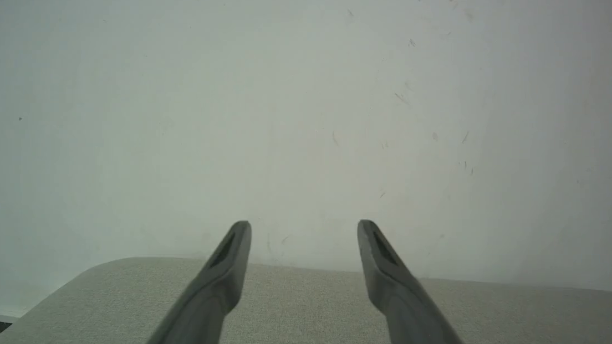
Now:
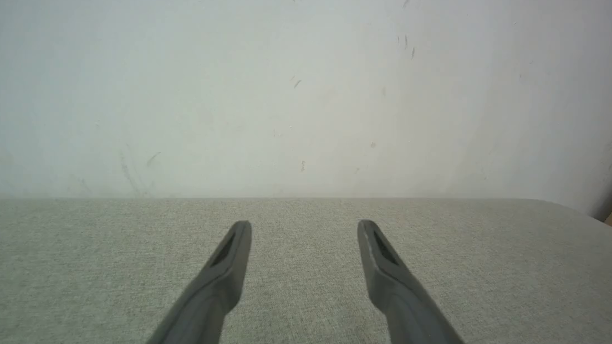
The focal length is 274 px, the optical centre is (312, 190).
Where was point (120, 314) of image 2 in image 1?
[298, 330]
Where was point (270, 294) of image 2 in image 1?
[366, 333]
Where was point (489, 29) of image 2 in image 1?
[539, 146]
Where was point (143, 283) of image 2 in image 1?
[304, 318]
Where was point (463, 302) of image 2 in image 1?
out of view
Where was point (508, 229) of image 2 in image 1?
[550, 316]
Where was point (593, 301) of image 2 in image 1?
out of view
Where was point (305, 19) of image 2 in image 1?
[389, 154]
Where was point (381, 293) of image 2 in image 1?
on the gripper
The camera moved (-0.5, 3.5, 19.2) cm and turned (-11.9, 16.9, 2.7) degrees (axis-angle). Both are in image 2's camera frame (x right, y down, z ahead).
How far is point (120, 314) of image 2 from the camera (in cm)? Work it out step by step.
Same point in image 1: (298, 330)
Lens distortion: small
With the camera's turn undone = (298, 330) rotated by (11.9, -16.9, -2.7) degrees = (223, 272)
Disparity in x = 223 - 120 = 103 px
Pixels from centre = 223 - 312 = -89 px
Depth = (focal length * move right - pixels from centre * move ahead) / disparity = (274 * (-0.5) - (-89) * 19.2) / 103 = (-137 - (-1708.8)) / 103 = 1571.8 / 103 = 15.3 cm
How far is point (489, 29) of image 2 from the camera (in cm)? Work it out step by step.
Same point in image 1: (539, 146)
Lens distortion: too large to triangulate
Depth ~ 43.9 cm
